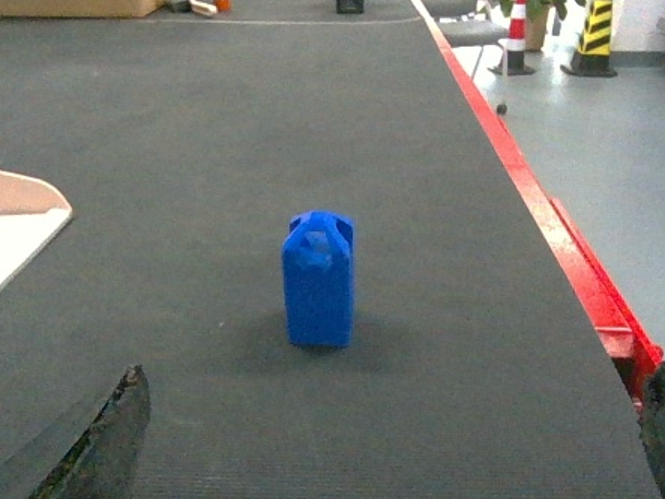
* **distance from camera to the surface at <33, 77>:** 1066mm.
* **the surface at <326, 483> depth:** 342mm.
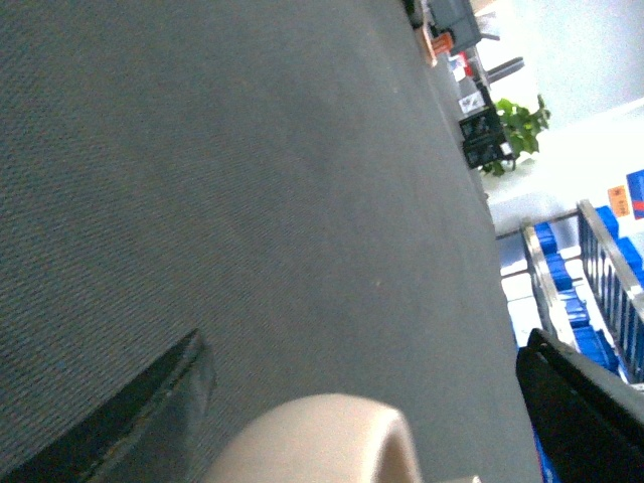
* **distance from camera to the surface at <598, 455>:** 72mm.
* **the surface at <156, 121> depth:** 170mm.
